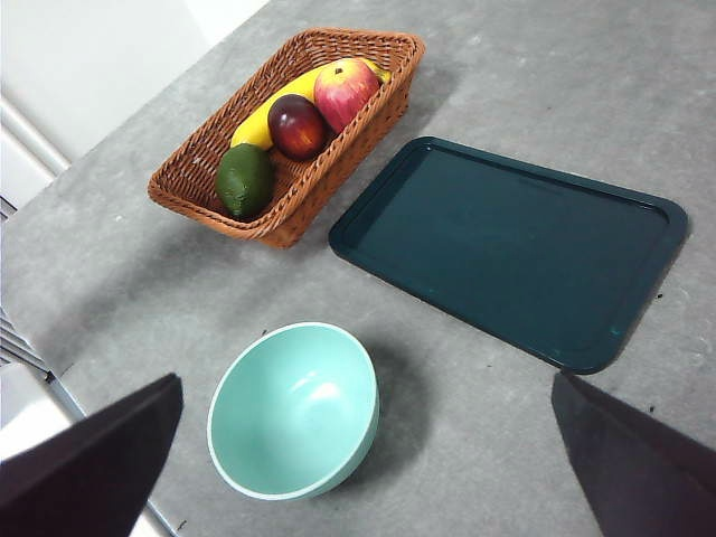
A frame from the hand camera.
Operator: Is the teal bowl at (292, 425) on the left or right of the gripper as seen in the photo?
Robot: left
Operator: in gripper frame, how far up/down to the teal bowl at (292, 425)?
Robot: down 0.178 m
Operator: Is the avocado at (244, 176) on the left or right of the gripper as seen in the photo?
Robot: left
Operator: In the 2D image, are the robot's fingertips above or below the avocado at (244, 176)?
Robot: below
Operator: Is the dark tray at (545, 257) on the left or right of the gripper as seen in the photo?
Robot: right
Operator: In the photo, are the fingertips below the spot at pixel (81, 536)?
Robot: no
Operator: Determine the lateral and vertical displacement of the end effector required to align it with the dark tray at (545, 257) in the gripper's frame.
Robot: right 0.141 m / down 0.066 m
